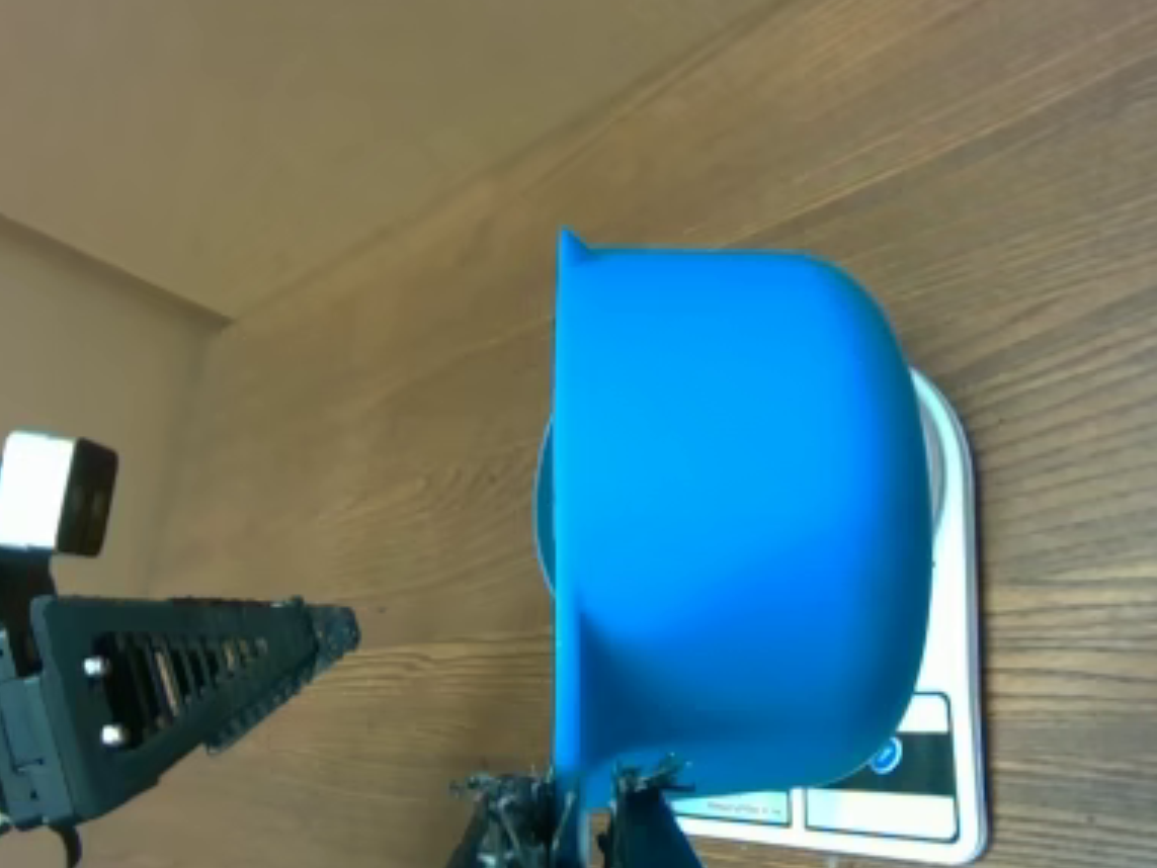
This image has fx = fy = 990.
Input: Next: overall length of the small blue scoop located at 736,487. Answer in m.
Output: It comes to about 0.061 m.
Input: Depth-wise, which is further back, the white scale located at 903,811 or the small blue scoop located at 736,487?
Output: The more distant is the white scale.
Input: I'd like to know the width of the small blue scoop located at 736,487. Answer in m.
Output: Maybe 0.041 m.
